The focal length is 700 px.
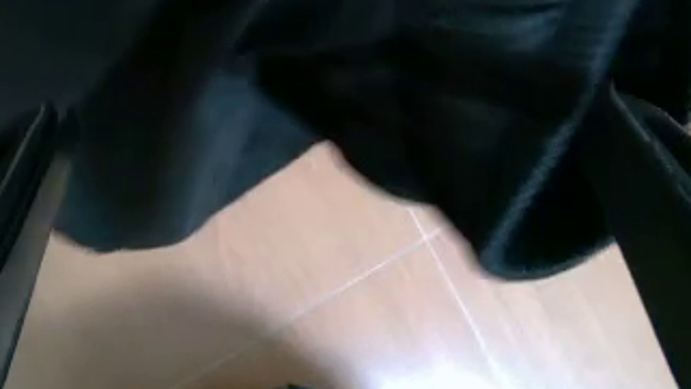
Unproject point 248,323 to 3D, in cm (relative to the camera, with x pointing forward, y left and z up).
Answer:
(112.5, 15.7, -20.3)

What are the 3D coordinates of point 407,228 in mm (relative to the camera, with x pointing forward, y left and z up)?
(1221, -101, -56)

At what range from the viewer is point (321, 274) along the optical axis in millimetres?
1168

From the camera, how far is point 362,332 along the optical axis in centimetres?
117.9

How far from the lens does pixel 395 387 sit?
3.889ft

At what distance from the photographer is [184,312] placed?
109.6 centimetres

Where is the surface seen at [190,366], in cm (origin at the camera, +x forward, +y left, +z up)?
(109.1, 24.3, -26.5)

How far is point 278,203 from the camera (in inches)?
45.66

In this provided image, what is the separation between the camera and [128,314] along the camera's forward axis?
42.23 inches

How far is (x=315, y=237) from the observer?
3.844ft

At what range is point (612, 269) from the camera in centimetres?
132.5

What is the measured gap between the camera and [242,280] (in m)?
1.129
